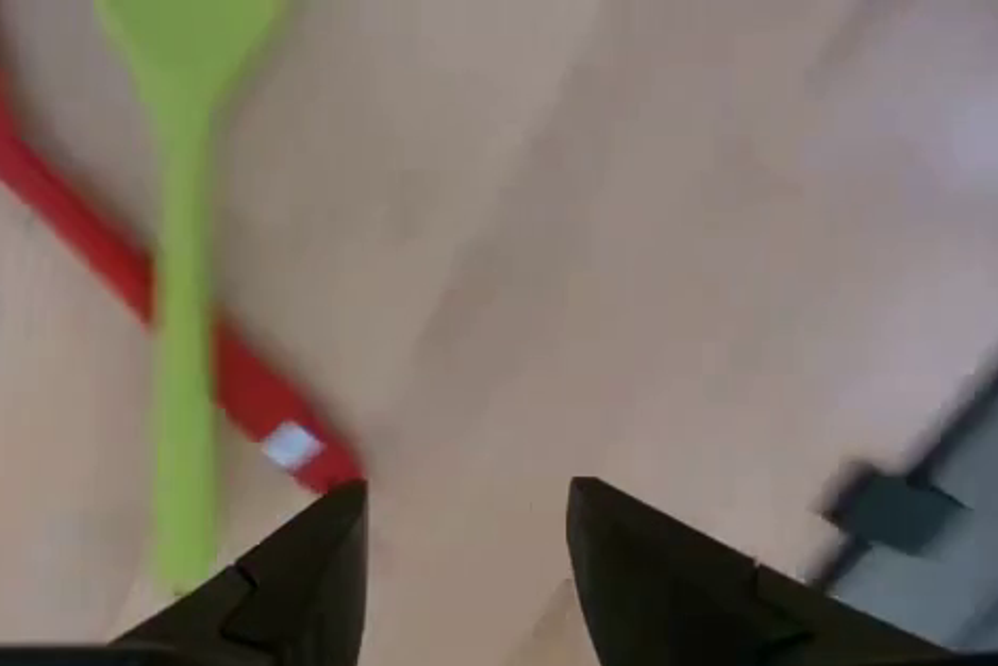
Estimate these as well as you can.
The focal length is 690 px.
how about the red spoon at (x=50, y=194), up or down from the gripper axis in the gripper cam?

up

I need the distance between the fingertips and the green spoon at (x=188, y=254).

10.3 cm

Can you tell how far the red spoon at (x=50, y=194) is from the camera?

16.5 cm

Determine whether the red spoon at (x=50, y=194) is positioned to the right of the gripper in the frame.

no

